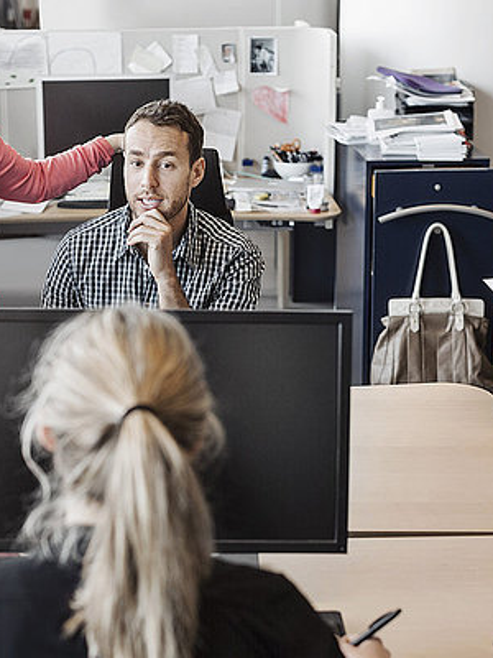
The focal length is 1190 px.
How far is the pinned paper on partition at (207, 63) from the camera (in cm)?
465.2
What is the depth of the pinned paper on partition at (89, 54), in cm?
466.0
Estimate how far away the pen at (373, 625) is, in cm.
152.4
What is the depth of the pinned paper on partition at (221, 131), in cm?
470.7
